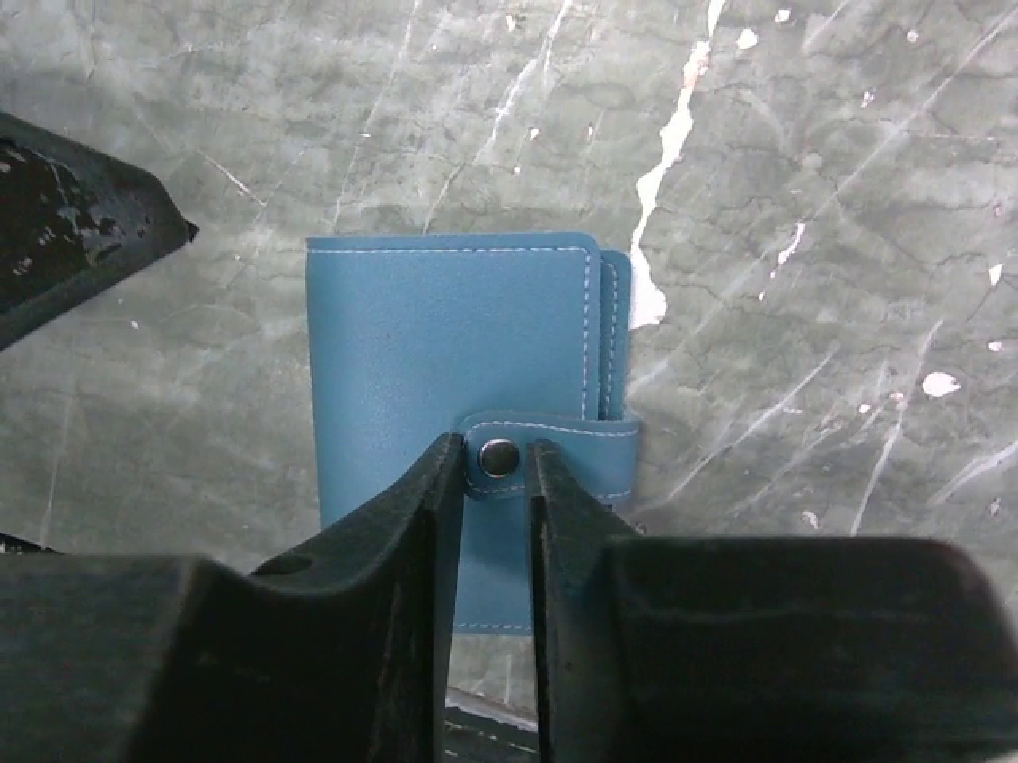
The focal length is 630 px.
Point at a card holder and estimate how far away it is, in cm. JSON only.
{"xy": [489, 337], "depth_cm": 14.8}
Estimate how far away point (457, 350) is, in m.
0.149
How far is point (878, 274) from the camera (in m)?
0.151
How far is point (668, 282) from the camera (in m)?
0.156
